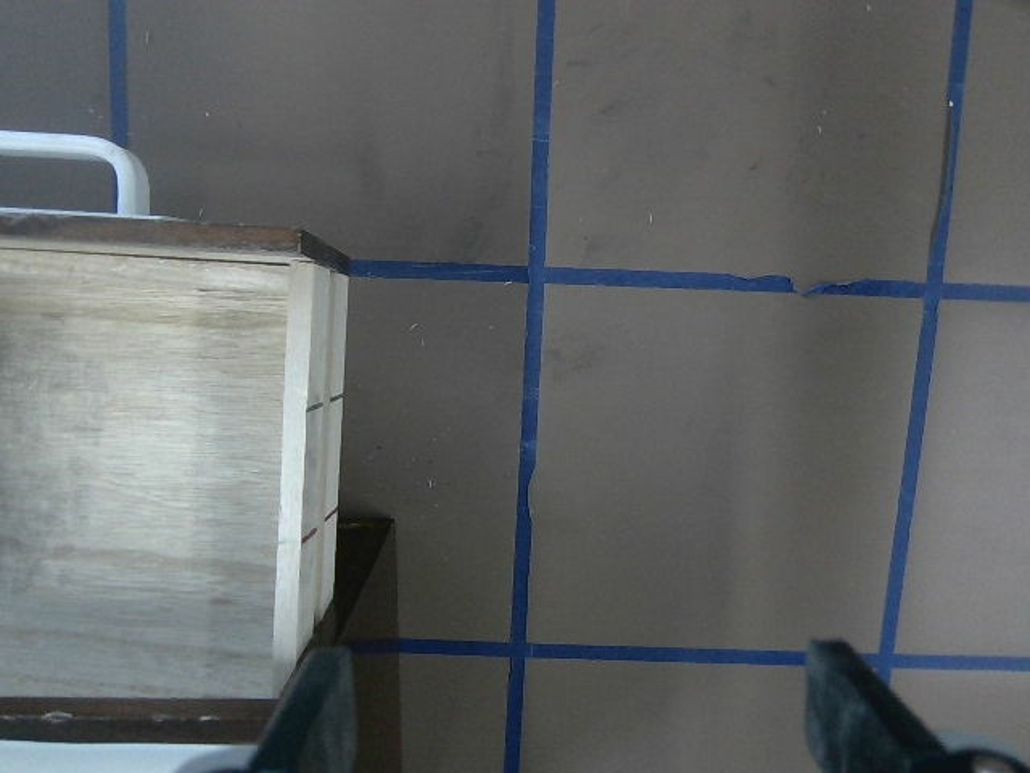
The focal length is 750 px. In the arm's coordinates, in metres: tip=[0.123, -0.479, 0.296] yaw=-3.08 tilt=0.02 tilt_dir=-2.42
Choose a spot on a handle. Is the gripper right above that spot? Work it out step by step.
Handle: pixel (16, 144)
Going straight down, the gripper lands at: (536, 437)
Offset right in the picture ≈ -0.205 m
Offset up in the picture ≈ 0.145 m
Picture right, in the arm's axes = (cos(yaw), sin(yaw)) = (cos(-3.08), sin(-3.08)) = (-0.998, -0.062)
Picture up, in the arm's axes = (-sin(yaw), cos(yaw)) = (0.062, -0.998)
Move = offset right × picture right + offset up × picture up = -0.205 × (-0.998, -0.062) + 0.145 × (0.062, -0.998) = (0.214, -0.132) m
Goal = tip + move = (0.123, -0.479) + (0.214, -0.132) = (0.337, -0.611) m
Length of the move = √(0.214² + (-0.132)²) = 0.251 m
Lined up (within 0.02 m)? 0.251 ≥ 0.02, so no
